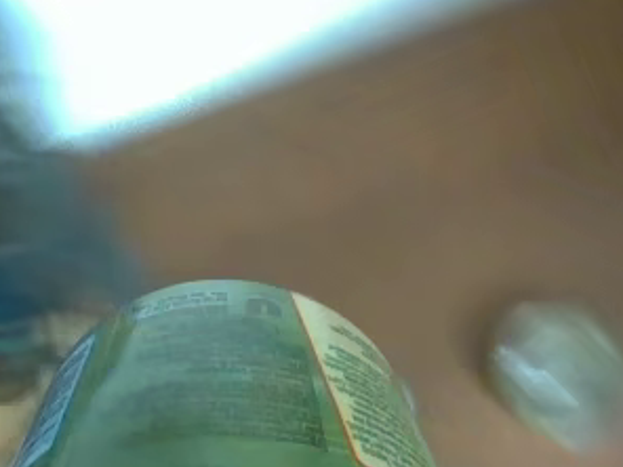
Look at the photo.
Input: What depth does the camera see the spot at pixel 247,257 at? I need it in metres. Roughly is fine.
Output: About 0.56 m
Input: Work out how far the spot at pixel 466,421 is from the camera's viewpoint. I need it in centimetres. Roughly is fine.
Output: About 47 cm
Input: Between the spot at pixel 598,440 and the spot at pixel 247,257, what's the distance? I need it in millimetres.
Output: About 283 mm
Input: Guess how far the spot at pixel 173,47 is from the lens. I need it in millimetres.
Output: About 554 mm
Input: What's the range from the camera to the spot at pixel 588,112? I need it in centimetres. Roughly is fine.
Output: About 56 cm
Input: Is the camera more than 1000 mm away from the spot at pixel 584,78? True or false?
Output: False
